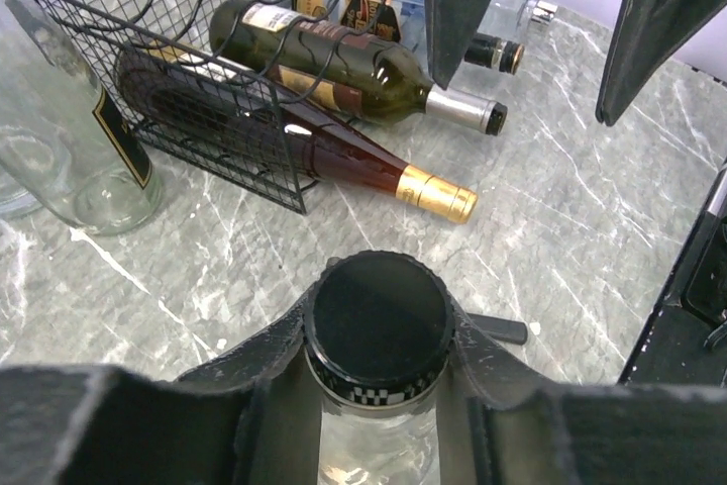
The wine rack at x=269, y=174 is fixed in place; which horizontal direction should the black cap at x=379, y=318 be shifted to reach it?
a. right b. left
b

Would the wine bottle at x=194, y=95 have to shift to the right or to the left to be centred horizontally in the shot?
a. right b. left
a

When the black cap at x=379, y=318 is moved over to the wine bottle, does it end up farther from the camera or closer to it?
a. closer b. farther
b

